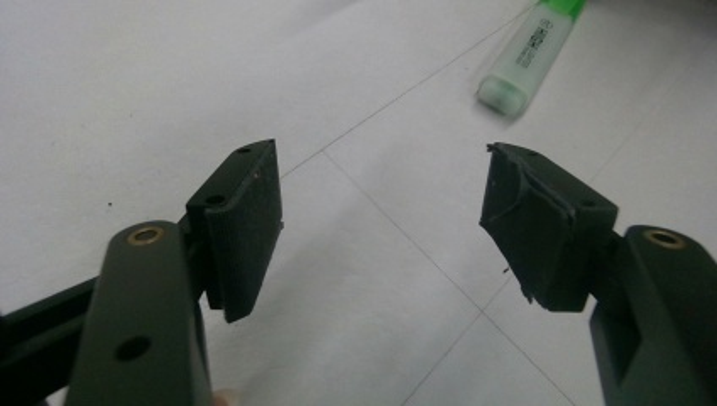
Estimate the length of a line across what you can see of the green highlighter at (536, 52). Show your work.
True size ≈ 2.4 cm
Edges: (513, 39), (552, 62)
Apparent size = √((552 − 513)² + (62 − 39)²) = 45 px
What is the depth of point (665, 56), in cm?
22.1
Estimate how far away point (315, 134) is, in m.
0.165
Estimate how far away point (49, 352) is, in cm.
6.1
